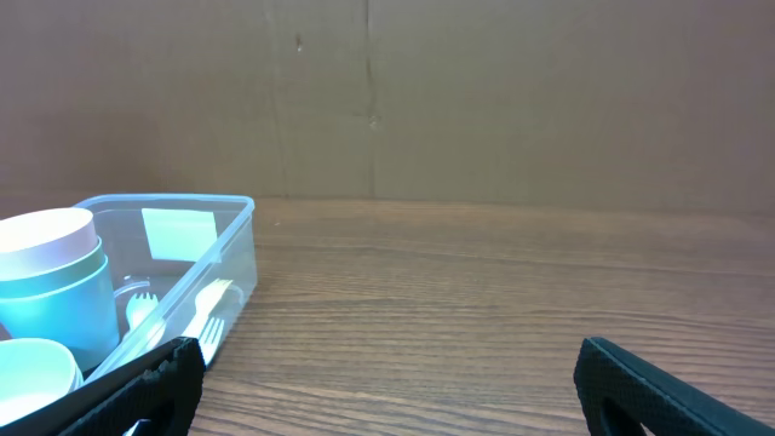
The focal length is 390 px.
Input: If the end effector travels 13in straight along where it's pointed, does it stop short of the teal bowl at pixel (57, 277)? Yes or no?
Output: No
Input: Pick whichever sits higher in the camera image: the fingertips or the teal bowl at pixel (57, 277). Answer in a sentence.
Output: In the camera image, the teal bowl at pixel (57, 277) appears higher than the fingertips.
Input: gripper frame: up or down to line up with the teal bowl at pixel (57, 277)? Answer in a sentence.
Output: In the gripper's frame, pointing straight at the teal bowl at pixel (57, 277) requires the gripper to move down.
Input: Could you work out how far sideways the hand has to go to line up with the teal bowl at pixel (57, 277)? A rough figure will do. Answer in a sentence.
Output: Measured sideways from the fingers, the position of the teal bowl at pixel (57, 277) is 9in to the left.
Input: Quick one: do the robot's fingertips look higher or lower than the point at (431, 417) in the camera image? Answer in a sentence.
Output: In the camera image, the robot's fingertips appear higher than the point at (431, 417).
